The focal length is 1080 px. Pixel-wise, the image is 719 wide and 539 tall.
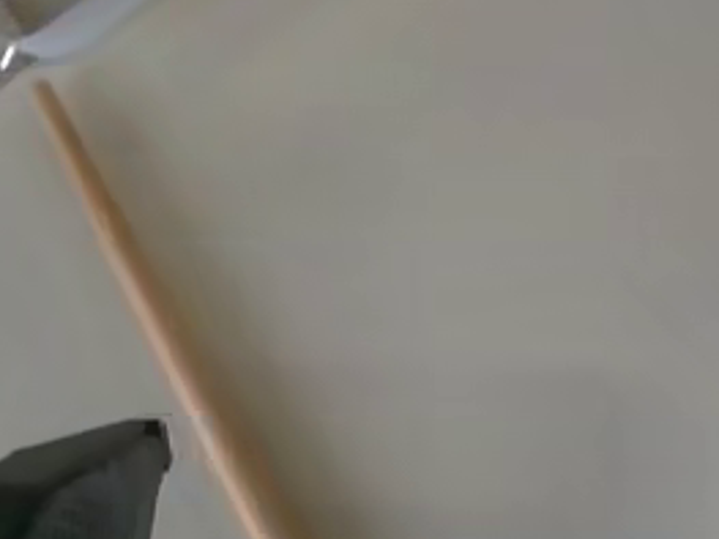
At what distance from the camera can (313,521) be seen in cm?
15.6

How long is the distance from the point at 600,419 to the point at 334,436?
0.129 ft

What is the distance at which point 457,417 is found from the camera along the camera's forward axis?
16.0cm

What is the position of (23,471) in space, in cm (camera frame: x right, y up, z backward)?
(-2.5, -1.5, -8.2)

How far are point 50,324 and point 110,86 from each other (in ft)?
0.140

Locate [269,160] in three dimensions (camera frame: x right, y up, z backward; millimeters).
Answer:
(-15, 17, -181)

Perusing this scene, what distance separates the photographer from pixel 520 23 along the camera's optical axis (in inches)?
7.29

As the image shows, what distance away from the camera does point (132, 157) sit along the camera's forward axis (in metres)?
0.183

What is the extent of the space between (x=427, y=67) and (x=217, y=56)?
0.117ft

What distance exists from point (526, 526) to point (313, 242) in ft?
0.183

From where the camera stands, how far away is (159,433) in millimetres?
101

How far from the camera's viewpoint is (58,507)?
77mm

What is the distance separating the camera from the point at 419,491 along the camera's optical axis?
0.157 m

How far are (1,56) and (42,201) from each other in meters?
0.029

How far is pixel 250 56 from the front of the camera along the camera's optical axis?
0.188 meters

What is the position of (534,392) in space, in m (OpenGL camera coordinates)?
(0.026, -0.019, -0.160)

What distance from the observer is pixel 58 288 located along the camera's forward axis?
0.175 m

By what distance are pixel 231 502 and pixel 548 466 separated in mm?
47
